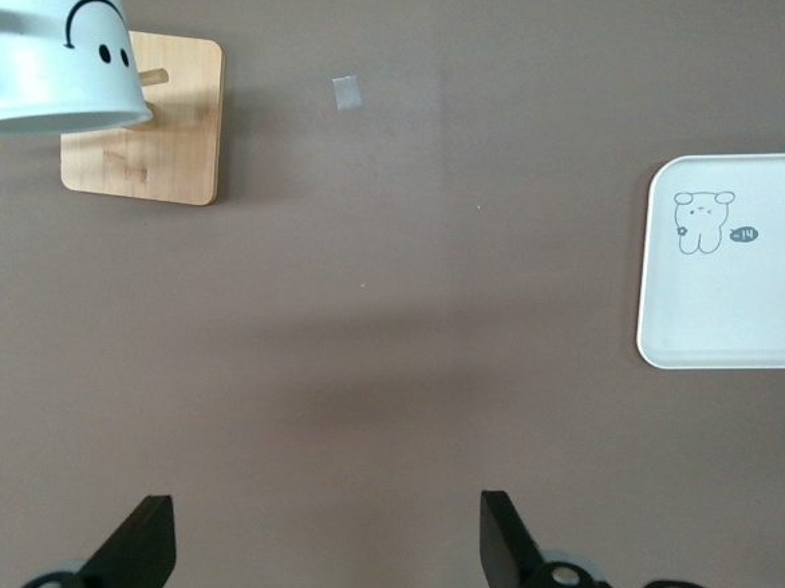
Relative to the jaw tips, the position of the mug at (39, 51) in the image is higher.
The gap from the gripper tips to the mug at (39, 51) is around 25.2 centimetres.
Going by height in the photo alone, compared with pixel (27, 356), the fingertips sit lower.
